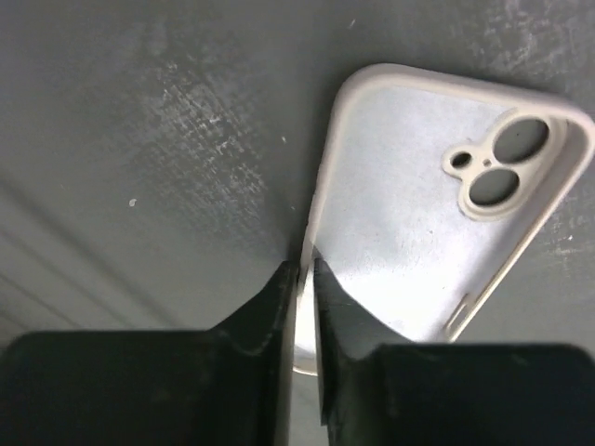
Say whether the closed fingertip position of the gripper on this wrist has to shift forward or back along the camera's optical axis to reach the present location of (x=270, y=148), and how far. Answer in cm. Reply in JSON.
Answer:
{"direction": "back", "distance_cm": 3.0}

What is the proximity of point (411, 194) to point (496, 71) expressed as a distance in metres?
0.045

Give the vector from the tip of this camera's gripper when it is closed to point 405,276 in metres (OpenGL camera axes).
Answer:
(0.043, -0.003, -0.005)

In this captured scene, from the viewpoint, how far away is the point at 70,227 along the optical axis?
0.471 ft

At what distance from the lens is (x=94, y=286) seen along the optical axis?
16.6 centimetres

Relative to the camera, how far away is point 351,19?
0.095 metres

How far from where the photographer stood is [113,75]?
0.106 m

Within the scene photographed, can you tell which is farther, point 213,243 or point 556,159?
point 213,243

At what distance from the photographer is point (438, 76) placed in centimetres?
10.0

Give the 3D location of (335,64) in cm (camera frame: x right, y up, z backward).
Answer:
(0.9, 4.5, -10.2)

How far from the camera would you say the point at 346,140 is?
0.115m

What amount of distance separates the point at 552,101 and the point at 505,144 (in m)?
0.017

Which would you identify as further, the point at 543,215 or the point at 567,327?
the point at 567,327

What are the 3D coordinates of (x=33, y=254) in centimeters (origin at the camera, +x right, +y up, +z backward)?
(-11.5, -1.3, -15.4)

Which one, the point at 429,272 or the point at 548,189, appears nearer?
the point at 548,189

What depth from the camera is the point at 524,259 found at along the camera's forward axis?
14.7cm

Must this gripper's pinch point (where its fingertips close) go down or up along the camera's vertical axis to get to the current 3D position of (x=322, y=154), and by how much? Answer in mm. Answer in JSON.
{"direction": "up", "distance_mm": 42}

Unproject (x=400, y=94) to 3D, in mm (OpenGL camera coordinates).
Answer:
(28, 37, -104)

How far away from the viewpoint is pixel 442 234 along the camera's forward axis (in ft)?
0.455

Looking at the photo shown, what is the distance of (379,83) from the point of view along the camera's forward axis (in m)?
0.100

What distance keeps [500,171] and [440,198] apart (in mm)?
21

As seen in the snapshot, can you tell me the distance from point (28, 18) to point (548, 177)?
0.534 feet

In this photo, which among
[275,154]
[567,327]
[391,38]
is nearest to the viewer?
[391,38]

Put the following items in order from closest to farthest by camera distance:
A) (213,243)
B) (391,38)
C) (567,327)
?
1. (391,38)
2. (213,243)
3. (567,327)

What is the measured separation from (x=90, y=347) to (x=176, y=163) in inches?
3.88

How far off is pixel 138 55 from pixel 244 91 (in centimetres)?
3.1

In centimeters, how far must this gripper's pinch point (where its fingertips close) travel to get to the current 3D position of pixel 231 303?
4.4
